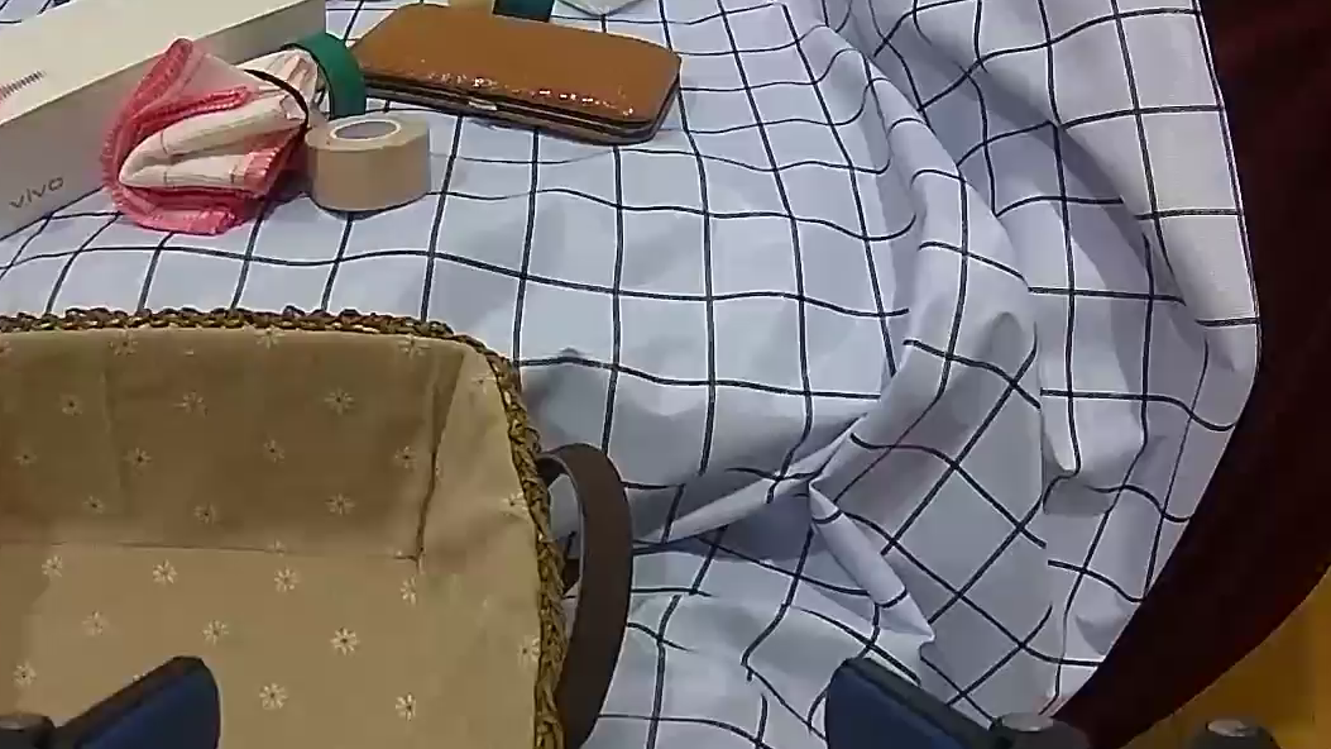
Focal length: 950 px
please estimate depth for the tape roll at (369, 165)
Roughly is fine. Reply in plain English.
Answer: The z-distance from the camera to the tape roll at (369, 165) is 33 cm.
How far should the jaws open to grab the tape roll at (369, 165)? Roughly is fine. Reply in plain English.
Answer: Measured across, the tape roll at (369, 165) comes to 4 cm.
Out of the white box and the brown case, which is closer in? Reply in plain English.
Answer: Weighing the white box against the brown case for camera distance, the nearer is the white box.
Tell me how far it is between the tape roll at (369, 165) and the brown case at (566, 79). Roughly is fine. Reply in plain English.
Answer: The segment joining the tape roll at (369, 165) and the brown case at (566, 79) has a length of 12 cm.
